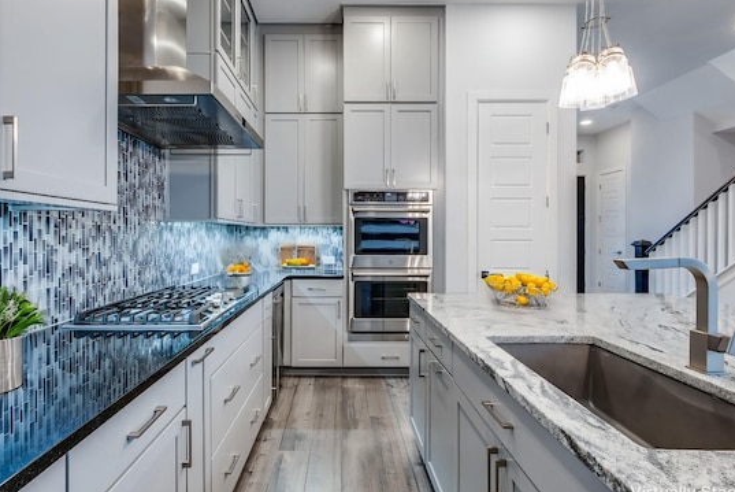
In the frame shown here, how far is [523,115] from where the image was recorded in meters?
3.72

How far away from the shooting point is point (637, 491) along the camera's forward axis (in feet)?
2.09

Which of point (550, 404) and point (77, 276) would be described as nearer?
point (550, 404)

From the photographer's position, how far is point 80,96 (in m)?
1.26

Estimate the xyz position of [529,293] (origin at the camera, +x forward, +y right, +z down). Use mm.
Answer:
(2143, 763, 226)

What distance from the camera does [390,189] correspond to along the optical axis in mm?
3789

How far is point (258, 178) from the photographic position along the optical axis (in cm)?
392

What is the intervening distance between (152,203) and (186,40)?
93cm

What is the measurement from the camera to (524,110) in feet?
12.2

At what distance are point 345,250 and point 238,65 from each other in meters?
1.66

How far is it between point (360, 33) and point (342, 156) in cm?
104

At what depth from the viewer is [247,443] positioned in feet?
7.54

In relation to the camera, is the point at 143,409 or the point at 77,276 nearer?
the point at 143,409

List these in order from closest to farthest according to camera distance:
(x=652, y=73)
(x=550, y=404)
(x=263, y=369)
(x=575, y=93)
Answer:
(x=550, y=404) → (x=575, y=93) → (x=263, y=369) → (x=652, y=73)

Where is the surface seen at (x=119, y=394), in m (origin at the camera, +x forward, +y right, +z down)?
(0.98, -0.56, 0.33)

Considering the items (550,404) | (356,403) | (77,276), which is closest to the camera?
(550,404)

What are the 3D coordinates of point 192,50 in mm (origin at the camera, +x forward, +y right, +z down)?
(2430, -987, -1101)

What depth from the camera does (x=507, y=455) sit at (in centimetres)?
116

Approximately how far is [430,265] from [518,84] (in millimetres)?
1671

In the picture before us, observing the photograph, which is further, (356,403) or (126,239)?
(356,403)

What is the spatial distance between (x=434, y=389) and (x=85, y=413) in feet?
4.79

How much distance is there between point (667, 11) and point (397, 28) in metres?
2.29

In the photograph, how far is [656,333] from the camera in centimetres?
161
